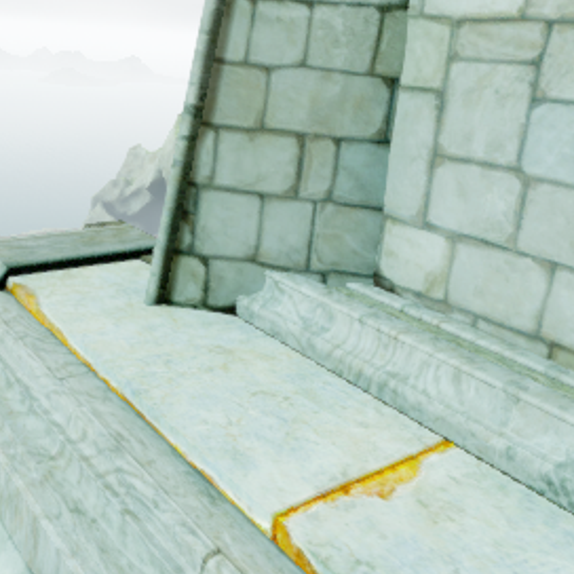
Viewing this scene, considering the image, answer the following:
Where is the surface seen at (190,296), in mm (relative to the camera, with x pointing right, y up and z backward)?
(-585, -45, -4059)

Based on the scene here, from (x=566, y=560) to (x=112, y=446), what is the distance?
5.30ft

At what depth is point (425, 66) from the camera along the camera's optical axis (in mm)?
3530

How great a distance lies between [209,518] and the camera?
260cm

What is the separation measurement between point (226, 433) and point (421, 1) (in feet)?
7.61

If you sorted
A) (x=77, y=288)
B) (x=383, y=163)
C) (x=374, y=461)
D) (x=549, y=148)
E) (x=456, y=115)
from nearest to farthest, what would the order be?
(x=374, y=461) < (x=549, y=148) < (x=456, y=115) < (x=383, y=163) < (x=77, y=288)

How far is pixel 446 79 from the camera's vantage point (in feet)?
11.4

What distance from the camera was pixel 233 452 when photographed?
284cm

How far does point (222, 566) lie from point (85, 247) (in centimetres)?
276

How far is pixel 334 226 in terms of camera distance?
154 inches

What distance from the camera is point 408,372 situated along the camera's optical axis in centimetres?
340

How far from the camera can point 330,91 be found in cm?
366

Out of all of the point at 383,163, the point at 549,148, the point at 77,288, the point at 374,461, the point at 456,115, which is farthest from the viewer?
the point at 77,288

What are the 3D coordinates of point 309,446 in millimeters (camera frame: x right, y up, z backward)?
(55, -616, -2984)

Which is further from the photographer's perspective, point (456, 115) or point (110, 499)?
point (456, 115)

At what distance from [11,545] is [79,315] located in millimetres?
1191

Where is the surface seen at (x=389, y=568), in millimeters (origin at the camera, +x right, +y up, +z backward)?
(280, -849, -2439)

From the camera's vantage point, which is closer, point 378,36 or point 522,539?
point 522,539

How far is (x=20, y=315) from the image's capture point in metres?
3.81

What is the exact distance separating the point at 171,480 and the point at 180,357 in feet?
2.78

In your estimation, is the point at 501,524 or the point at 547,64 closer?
the point at 501,524

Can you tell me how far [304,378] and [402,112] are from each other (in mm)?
1462

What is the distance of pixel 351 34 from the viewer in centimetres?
355
